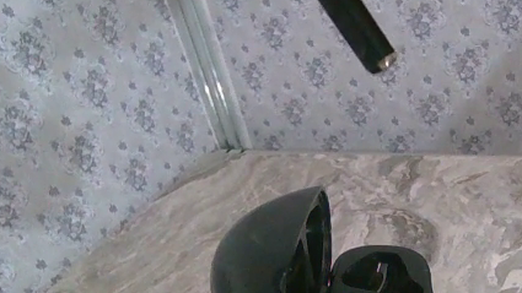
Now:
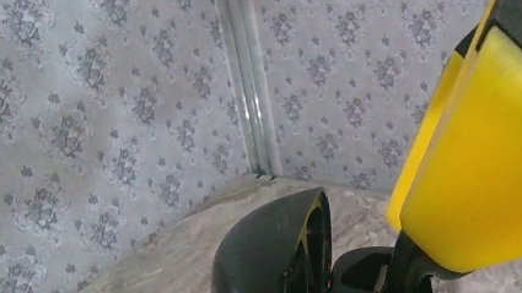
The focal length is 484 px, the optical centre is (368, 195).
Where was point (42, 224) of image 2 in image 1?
[2, 222]
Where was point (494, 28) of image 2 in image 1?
moved
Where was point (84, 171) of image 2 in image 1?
[38, 162]
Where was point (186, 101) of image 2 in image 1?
[139, 80]
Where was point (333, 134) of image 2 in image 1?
[297, 98]
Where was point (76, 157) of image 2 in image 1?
[28, 149]
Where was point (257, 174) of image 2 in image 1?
[226, 149]
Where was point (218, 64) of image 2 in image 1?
[168, 38]
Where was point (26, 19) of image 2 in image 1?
out of view
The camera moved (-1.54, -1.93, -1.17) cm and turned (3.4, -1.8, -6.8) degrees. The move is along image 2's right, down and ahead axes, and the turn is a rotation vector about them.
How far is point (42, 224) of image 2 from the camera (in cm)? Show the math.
Match in image 1: (2, 222)
Lens distortion: too large to triangulate
Depth ≈ 54.2 cm
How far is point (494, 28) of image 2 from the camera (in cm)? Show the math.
Match in image 1: it moved, so can't triangulate
Depth ≈ 6.3 cm
